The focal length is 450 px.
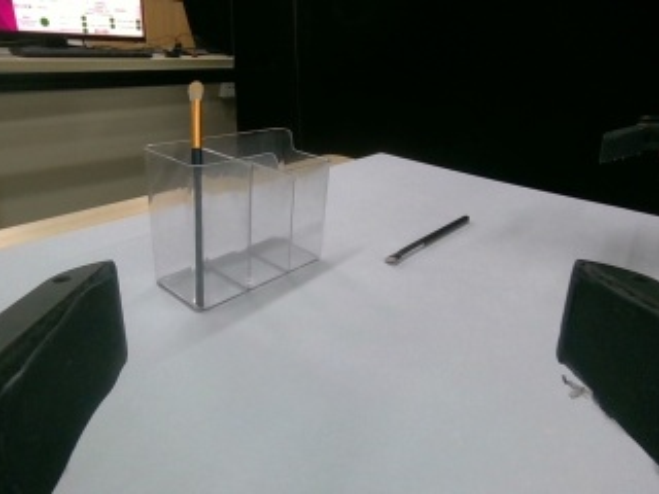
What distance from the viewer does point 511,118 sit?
116.6 cm

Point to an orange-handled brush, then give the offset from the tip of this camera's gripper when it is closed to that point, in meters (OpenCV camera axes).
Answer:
[194,186], offset (-0.079, -0.043, 0.139)

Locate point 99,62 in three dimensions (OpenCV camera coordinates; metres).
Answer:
(-0.753, -0.605, 1.406)

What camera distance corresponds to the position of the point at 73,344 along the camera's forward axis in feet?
0.22

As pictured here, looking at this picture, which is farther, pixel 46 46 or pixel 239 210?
pixel 46 46

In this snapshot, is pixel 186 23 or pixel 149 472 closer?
pixel 149 472

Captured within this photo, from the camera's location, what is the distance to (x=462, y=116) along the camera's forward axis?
49.62 inches

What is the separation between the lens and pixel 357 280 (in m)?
0.35

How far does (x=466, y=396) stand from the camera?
0.814ft

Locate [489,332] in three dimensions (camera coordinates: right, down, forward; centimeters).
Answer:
(10.6, 5.7, 30.6)

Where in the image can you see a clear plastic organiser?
[235,213]

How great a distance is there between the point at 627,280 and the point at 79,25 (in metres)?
1.95

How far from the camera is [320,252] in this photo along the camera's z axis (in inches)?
14.76

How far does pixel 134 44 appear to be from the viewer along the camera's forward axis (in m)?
1.77

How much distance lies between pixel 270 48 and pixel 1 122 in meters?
0.85

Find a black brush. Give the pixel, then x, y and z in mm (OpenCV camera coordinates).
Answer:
(425, 241), at (88, -5, 422)

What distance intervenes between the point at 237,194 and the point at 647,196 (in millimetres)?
1031

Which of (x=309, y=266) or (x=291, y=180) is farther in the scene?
(x=309, y=266)

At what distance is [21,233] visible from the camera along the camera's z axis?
420mm

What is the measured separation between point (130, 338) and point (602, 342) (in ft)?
0.82
